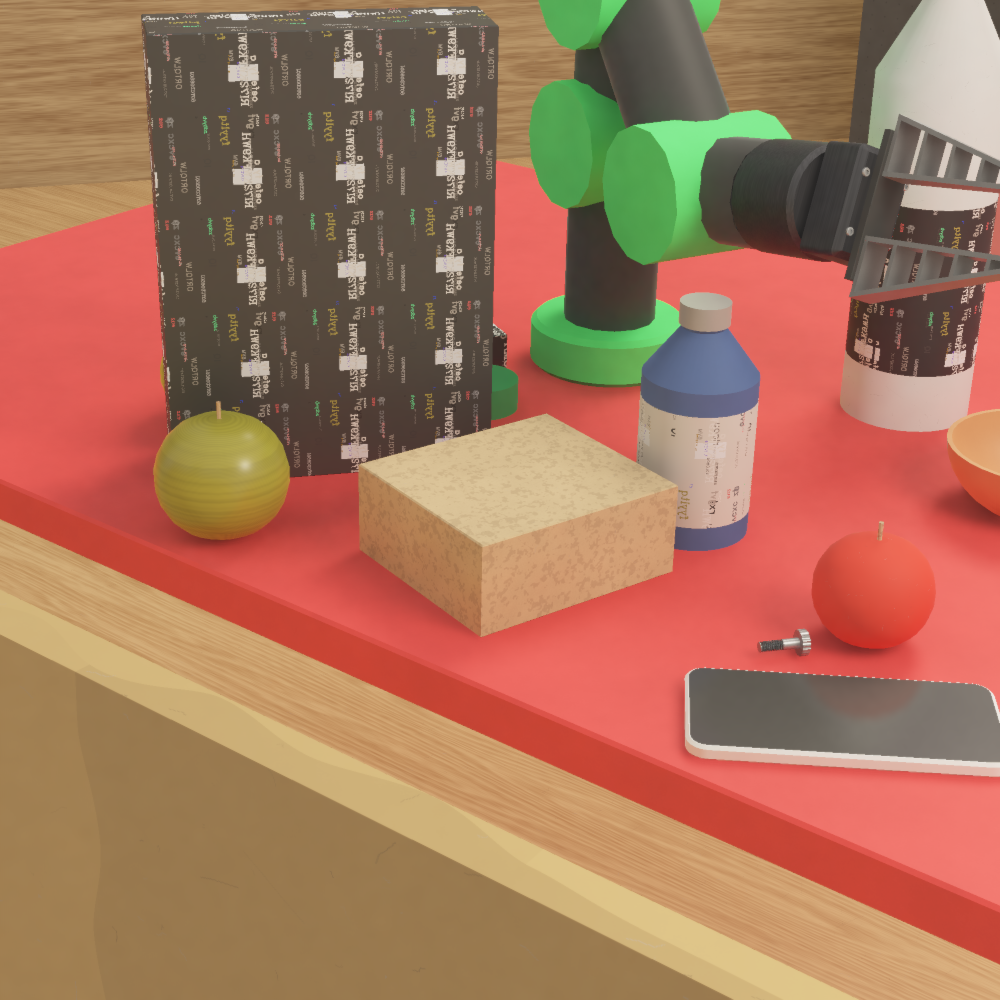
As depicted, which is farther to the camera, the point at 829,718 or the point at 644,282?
the point at 644,282

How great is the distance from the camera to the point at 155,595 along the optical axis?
235.2 centimetres

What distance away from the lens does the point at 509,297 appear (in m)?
1.479

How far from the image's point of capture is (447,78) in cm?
107.8

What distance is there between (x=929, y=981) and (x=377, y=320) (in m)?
0.937

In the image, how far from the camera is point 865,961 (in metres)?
1.742

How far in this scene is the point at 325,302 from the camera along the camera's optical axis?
1122mm

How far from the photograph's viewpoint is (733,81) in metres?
4.315

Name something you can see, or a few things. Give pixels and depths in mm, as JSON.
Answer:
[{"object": "box", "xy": [516, 521], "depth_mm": 993}, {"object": "phone", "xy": [842, 722], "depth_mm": 908}]

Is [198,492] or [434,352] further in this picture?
[434,352]

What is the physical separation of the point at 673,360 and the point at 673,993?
0.614m

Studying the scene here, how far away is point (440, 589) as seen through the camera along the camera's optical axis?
3.325ft

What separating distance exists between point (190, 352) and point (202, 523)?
0.120 meters

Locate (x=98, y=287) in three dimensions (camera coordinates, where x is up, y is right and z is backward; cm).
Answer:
(17.1, -32.2, -148.1)

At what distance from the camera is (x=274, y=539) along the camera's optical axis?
42.94 inches

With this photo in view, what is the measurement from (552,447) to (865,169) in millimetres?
237

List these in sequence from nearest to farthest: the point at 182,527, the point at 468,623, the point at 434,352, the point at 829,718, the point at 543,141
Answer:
the point at 829,718 < the point at 468,623 < the point at 182,527 < the point at 434,352 < the point at 543,141

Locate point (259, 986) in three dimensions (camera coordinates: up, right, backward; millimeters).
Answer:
(-158, -78, -598)
